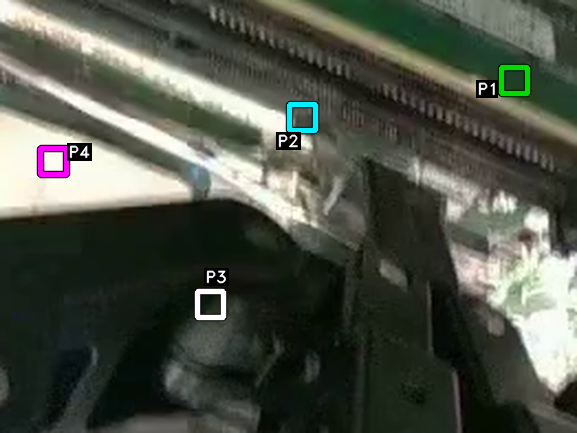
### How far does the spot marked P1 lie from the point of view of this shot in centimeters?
10.6

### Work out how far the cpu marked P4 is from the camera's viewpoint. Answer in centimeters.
15.9

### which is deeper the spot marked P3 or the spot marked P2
spot marked P2

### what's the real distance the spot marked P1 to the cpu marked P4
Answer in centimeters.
8.8

